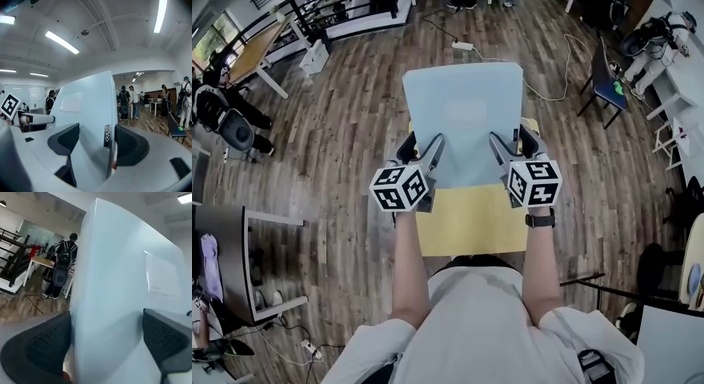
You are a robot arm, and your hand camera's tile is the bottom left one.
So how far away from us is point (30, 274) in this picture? 365 centimetres, roughly.
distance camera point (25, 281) 280 centimetres or so.
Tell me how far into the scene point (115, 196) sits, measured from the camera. It's about 220 centimetres away.
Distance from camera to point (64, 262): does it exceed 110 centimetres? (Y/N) Y
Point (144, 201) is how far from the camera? Point (144, 201) sits about 246 centimetres away.
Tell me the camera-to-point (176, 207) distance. 219 centimetres or so.
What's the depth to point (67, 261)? Its depth is about 259 centimetres.
